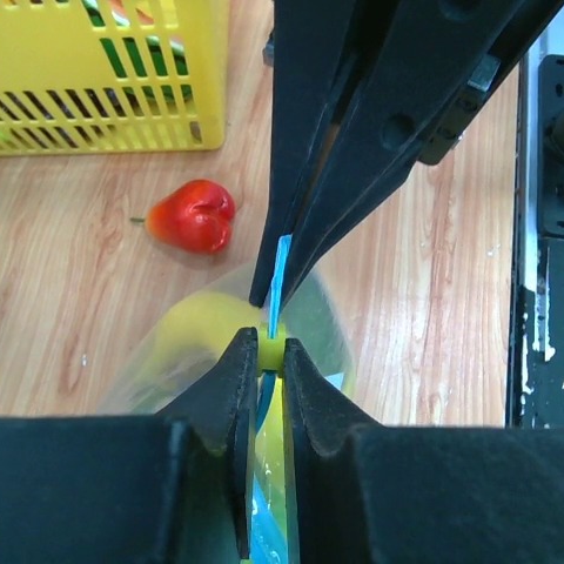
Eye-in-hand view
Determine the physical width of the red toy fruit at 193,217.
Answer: 6.6 cm
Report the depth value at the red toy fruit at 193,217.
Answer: 36.8 cm
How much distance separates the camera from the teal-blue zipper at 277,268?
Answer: 14.4 cm
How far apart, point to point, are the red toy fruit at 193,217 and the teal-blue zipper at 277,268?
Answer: 23.8 cm
